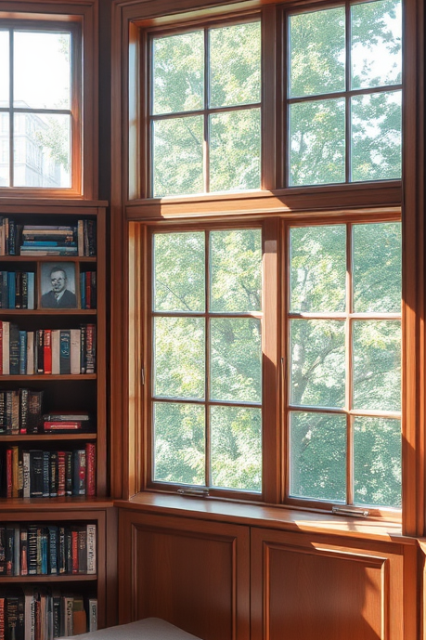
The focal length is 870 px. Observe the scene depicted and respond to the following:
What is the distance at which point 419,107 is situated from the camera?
11.5 ft

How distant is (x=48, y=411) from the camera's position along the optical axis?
404 centimetres

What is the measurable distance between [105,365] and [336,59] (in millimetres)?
1662

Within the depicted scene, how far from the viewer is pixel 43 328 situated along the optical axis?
13.3ft

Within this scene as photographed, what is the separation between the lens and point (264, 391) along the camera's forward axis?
381cm

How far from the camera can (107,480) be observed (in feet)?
13.1

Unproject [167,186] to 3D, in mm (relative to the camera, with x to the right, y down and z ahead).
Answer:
(-215, -619, 4035)

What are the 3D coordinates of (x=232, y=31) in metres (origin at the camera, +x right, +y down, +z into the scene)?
(0.08, -1.29, 3.95)

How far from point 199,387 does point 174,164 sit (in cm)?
103

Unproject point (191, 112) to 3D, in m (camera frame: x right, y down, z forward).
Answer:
(-0.10, -0.94, 3.99)

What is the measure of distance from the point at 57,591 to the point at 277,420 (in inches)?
51.7

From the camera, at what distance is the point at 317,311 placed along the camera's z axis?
376 centimetres

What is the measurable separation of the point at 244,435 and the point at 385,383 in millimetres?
669

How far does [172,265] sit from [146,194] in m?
0.36

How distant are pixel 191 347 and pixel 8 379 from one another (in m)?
0.85

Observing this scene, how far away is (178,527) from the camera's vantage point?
3.80 meters

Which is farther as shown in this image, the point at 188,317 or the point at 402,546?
the point at 188,317

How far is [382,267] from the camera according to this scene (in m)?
3.65

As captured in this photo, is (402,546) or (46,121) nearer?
(402,546)

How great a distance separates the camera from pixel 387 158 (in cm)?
363
